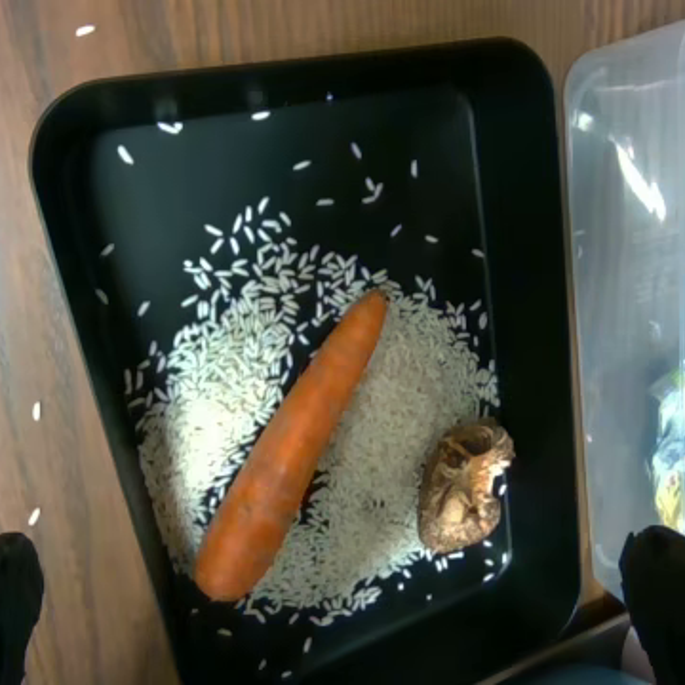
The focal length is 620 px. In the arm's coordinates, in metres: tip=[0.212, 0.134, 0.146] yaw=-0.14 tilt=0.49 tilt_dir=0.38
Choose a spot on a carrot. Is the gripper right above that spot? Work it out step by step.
Carrot: at (259, 507)
Going straight down, the gripper lands at: (157, 352)
Offset right in the picture ~ 0.031 m
Offset up in the picture ~ -0.058 m
Picture right, in the arm's axes = (cos(yaw), sin(yaw)) = (cos(-0.14), sin(-0.14)) = (0.990, -0.140)
Picture up, in the arm's axes = (-sin(yaw), cos(yaw)) = (0.140, 0.990)
Move = offset right * picture right + offset up * picture up = 0.031 * (0.990, -0.140) + (-0.058) * (0.140, 0.990) = (0.023, -0.062) m
New position = tip + move = (0.212, 0.134) + (0.023, -0.062) = (0.235, 0.072) m
Distance to move = sqrt(0.023**2 + (-0.062)**2) = 0.066 m
Lined up (within 0.02 m)? 0.066 >= 0.02, so no
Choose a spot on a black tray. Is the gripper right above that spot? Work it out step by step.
Black tray: at (446, 105)
Going straight down, the gripper lands at: (157, 352)
Offset right in the picture ~ 0.122 m
Offset up in the picture ~ 0.096 m
Picture right, in the arm's axes = (cos(yaw), sin(yaw)) = (cos(-0.14), sin(-0.14)) = (0.990, -0.140)
Picture up, in the arm's axes = (-sin(yaw), cos(yaw)) = (0.140, 0.990)
Move = offset right * picture right + offset up * picture up = 0.122 * (0.990, -0.140) + 0.096 * (0.140, 0.990) = (0.134, 0.078) m
New position = tip + move = (0.212, 0.134) + (0.134, 0.078) = (0.346, 0.212) m
Distance to move = sqrt(0.134**2 + 0.078**2) = 0.155 m
Lined up (within 0.02 m)? 0.155 >= 0.02, so no
